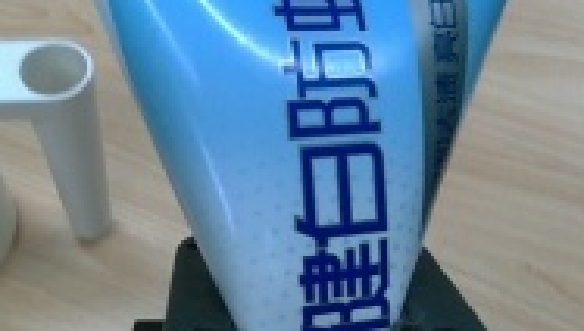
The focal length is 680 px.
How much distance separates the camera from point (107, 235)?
0.28 metres

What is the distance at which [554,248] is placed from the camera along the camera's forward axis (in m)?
0.30

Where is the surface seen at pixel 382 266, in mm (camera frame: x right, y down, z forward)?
(10, 12, 78)

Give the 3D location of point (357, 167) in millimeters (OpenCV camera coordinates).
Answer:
(7, 0, 76)

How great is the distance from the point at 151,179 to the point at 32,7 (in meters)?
0.12

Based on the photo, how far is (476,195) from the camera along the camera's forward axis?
1.012 ft

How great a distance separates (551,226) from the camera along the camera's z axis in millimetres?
304

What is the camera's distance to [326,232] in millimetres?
76

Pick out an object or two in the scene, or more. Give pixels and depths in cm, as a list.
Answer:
- tube [329,157]: 7.5 cm

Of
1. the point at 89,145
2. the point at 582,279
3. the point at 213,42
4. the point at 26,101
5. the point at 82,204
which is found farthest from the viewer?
the point at 582,279

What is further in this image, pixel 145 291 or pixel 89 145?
pixel 145 291

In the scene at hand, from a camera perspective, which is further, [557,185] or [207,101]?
[557,185]

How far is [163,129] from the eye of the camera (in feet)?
0.25

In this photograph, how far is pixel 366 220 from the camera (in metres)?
0.08

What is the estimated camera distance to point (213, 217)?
0.08 m

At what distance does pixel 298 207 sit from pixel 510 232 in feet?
0.80
